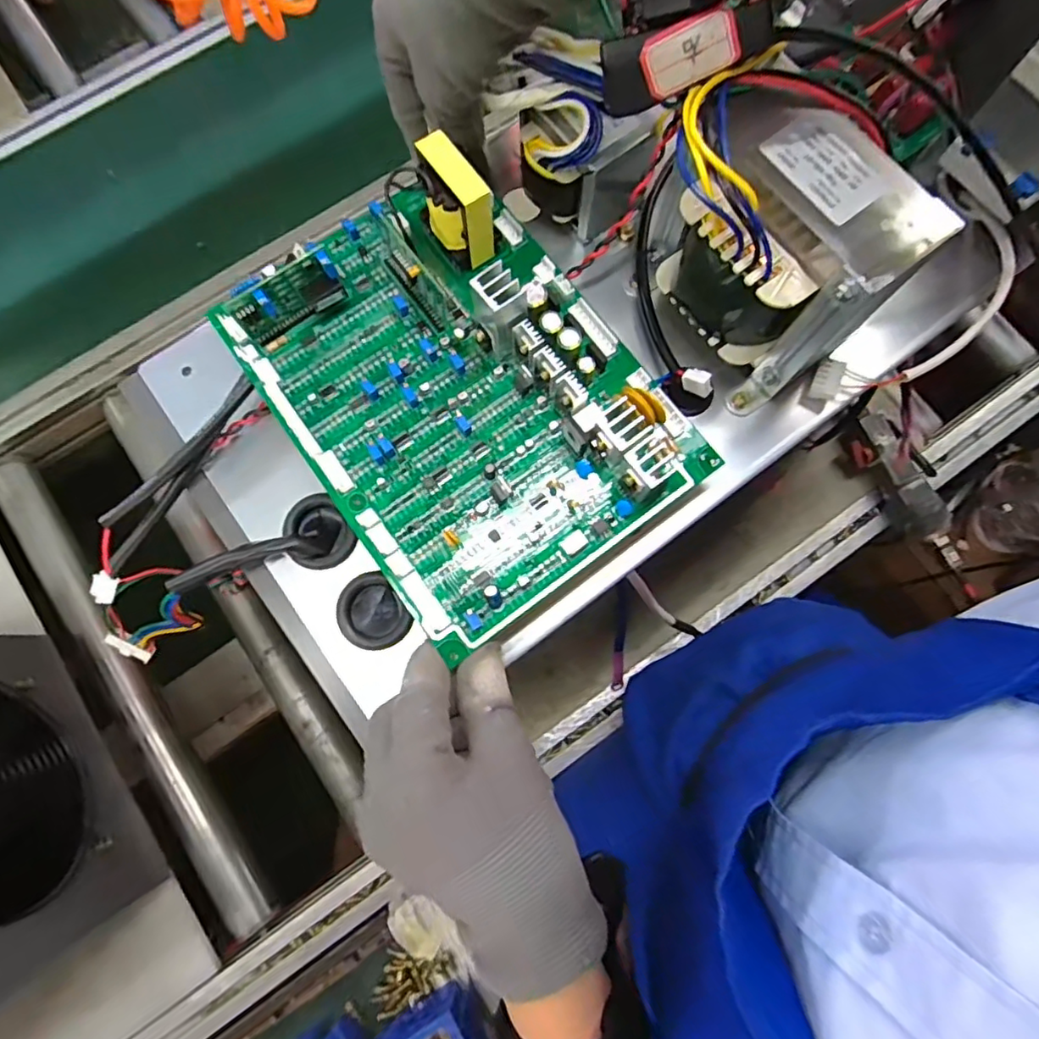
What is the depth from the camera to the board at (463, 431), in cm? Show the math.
Edges: (331, 233), (592, 564)
Real size across the view ≈ 21.3 cm
Size in the image = sqrt((592 - 331)^2 + (564 - 233)^2) = 422 px
Focal length ≈ 580 px
Distance = focal length * real size / size in the image = 580 * 21.3 / 422 = 29.3 cm
